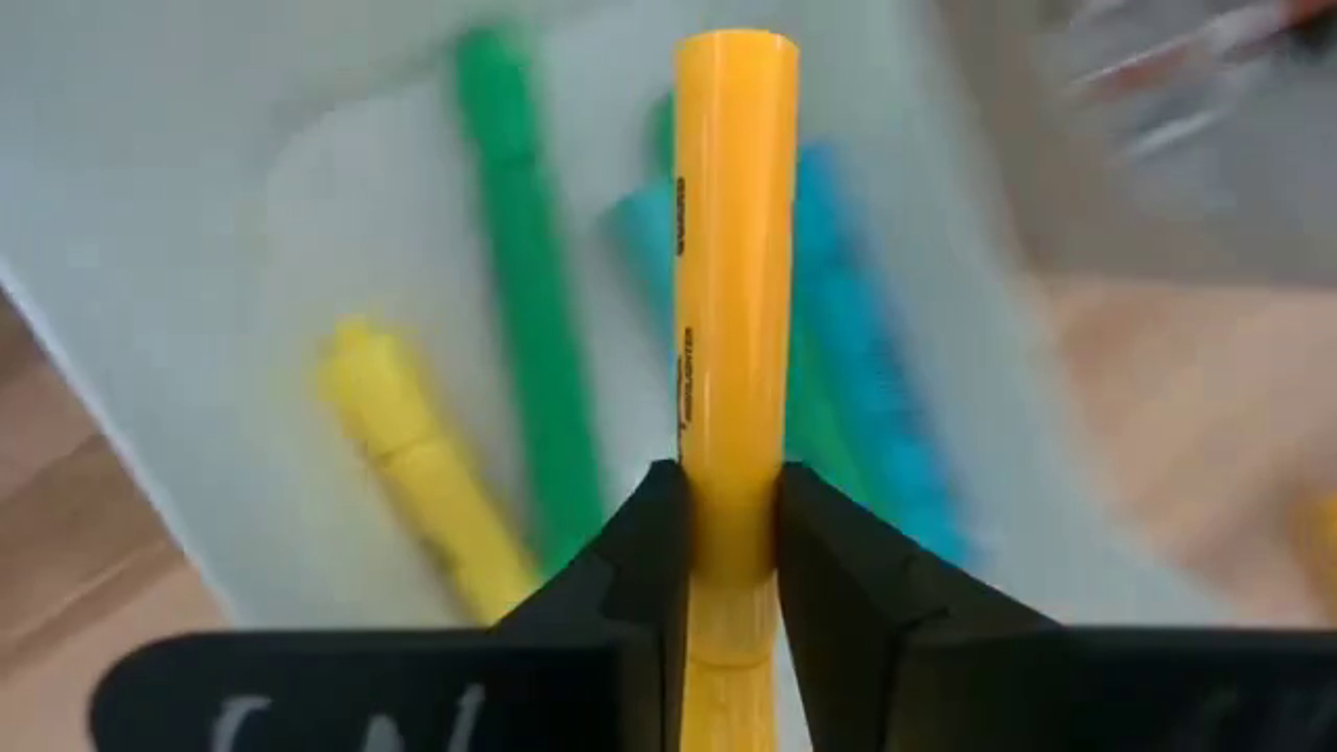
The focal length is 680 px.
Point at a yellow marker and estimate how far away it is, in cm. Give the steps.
Pixel: (736, 63)
Opposite edges: (681, 390), (785, 392)
Span in pixels = sqrt((785 - 681)^2 + (392 - 390)^2) = 104 px
True span: about 1.5 cm
Distance from the camera = focal length * true span / span in pixels = 680 * 1.5 / 104 = 9.8 cm
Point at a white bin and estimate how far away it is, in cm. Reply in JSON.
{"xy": [239, 170], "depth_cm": 14.4}
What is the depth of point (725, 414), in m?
0.095
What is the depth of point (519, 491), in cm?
16.2
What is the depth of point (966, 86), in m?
0.164
